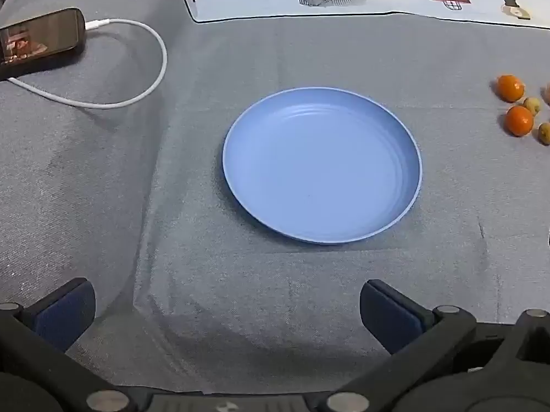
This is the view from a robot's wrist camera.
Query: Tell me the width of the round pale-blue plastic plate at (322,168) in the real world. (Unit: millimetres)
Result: roughly 201 mm
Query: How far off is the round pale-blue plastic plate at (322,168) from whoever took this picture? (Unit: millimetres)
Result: It's 409 mm away.
